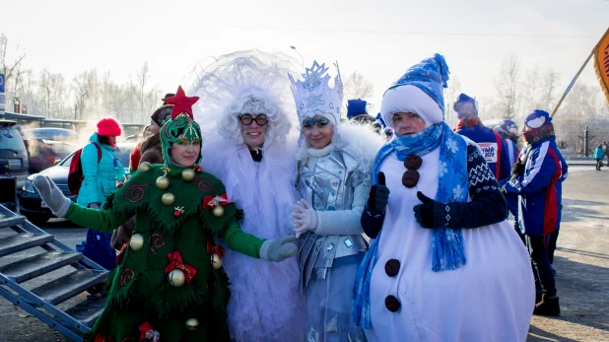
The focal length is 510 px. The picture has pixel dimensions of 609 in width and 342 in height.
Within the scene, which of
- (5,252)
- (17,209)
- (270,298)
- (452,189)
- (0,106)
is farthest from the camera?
(0,106)

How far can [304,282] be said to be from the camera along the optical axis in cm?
295

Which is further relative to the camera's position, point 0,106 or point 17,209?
point 0,106

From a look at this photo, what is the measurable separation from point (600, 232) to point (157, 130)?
824 centimetres

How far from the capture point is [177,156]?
292 centimetres

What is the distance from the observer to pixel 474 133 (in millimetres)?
5586

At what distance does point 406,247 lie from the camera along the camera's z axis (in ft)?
8.10

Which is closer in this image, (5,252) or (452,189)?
(452,189)

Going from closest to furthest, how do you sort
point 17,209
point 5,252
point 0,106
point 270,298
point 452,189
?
point 452,189 < point 270,298 < point 5,252 < point 17,209 < point 0,106

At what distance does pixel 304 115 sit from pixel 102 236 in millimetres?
3135

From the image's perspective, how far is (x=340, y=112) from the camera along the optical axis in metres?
3.11

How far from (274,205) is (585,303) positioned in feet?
12.5

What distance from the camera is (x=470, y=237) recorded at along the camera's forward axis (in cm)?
241

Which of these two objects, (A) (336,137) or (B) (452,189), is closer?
(B) (452,189)

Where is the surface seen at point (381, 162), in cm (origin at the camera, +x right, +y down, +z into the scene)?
(41, -5, 272)

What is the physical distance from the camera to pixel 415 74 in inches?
101

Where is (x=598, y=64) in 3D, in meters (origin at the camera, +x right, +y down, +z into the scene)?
(4.24, -1.53, 7.36)

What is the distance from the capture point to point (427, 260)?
7.91ft

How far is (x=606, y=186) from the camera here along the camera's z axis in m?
18.1

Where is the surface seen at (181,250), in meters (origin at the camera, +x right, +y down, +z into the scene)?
(-0.68, 0.44, 2.83)

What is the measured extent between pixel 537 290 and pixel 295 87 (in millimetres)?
3343

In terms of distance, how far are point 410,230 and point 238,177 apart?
3.70 ft

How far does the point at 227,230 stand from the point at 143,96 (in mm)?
63472
